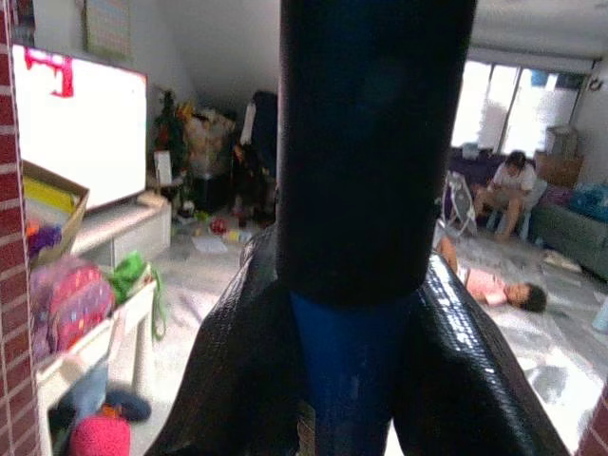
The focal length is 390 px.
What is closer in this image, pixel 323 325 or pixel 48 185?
pixel 323 325

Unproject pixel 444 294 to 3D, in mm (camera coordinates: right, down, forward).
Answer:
(23, 12, 64)

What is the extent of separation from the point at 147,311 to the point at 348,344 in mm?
1153

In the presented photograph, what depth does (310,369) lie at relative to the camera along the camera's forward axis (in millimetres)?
64

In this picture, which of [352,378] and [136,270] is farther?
[136,270]

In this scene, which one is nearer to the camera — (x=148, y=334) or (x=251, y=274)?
(x=251, y=274)

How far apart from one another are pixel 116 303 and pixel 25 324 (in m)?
0.392

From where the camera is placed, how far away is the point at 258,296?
0.062m

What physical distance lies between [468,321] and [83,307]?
94.2cm

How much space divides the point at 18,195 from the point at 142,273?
20.58 inches

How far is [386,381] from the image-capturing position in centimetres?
6.5

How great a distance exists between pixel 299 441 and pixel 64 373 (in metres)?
0.913

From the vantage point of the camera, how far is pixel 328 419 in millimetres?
67

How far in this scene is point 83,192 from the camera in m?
1.031

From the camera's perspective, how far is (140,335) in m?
1.120

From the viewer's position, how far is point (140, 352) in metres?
1.142

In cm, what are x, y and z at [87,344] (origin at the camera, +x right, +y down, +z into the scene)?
(-47.2, 26.6, 84.2)

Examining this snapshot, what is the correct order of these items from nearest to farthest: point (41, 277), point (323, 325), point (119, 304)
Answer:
point (323, 325) < point (41, 277) < point (119, 304)

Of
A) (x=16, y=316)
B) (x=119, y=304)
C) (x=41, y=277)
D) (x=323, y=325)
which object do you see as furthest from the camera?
(x=119, y=304)

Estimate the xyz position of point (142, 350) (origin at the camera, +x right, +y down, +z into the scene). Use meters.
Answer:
(-0.476, 0.377, 1.140)

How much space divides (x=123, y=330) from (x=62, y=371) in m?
0.200

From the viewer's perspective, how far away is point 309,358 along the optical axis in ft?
0.208

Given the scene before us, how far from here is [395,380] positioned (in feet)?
0.216
